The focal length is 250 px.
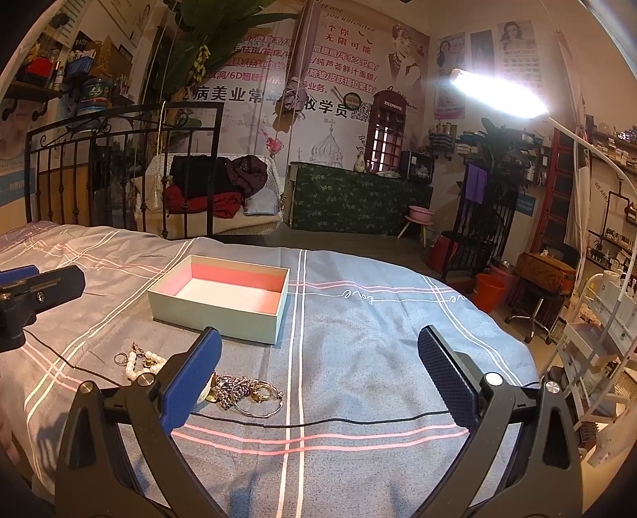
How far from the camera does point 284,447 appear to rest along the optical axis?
0.545 ft

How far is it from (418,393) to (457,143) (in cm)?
318.8

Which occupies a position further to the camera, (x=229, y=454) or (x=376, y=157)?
(x=376, y=157)

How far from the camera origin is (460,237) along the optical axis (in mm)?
1883

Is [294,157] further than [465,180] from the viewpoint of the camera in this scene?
Yes

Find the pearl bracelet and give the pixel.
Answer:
(148, 360)

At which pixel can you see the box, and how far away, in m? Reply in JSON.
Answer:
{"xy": [216, 314], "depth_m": 0.300}

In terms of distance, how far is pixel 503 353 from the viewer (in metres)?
0.294

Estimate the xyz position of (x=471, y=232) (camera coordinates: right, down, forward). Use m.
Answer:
(1.469, -0.237, 2.010)

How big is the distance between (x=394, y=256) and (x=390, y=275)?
74.52 inches

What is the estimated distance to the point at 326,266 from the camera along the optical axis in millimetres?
579

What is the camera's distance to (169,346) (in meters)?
0.263

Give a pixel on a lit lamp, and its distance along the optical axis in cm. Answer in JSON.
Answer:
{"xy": [497, 91], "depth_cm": 29.6}

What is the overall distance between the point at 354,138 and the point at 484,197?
189.2 centimetres

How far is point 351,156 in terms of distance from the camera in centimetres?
302.3

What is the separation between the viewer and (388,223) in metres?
3.026

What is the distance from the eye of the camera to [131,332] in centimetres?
26.4

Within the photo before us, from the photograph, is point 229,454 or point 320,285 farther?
point 320,285

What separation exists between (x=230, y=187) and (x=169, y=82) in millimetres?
1238

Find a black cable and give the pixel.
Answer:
[332, 420]

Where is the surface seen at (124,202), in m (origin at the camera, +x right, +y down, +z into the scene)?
(-0.937, -0.265, 0.893)
